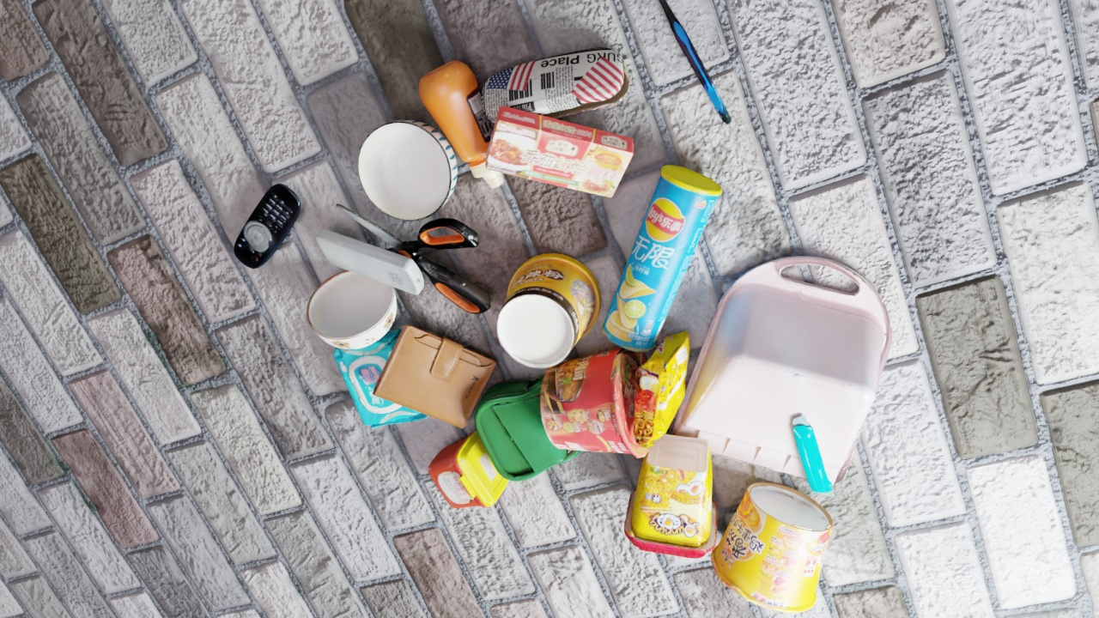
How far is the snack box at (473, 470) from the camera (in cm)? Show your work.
Edges: (449, 445), (489, 507)
Actual size ≈ 10.2 cm
Size in the image = √((489 - 449)² + (507 - 445)²) = 74 px
Focal length ≈ 790 px
Depth = focal length · actual size / size in the image = 790 · 10.2 / 74 = 108.9 cm
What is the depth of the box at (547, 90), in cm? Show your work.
Edges: (483, 101), (626, 72)
Actual size ≈ 15.9 cm
Size in the image = √((626 - 483)² + (101 - 72)²) = 146 px
Depth = focal length · actual size / size in the image = 790 · 15.9 / 146 = 86.0 cm
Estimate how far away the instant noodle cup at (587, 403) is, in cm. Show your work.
Edges: (612, 349), (612, 453)
Actual size ≈ 12.8 cm
Size in the image = 453 - 349 = 104 px
Depth = focal length · actual size / size in the image = 790 · 12.8 / 104 = 97.2 cm
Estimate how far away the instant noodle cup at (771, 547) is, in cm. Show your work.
Edges: (807, 496), (749, 601)
Actual size ≈ 15.2 cm
Size in the image = √((807 - 749)² + (601 - 496)²) = 120 px
Depth = focal length · actual size / size in the image = 790 · 15.2 / 120 = 100.1 cm
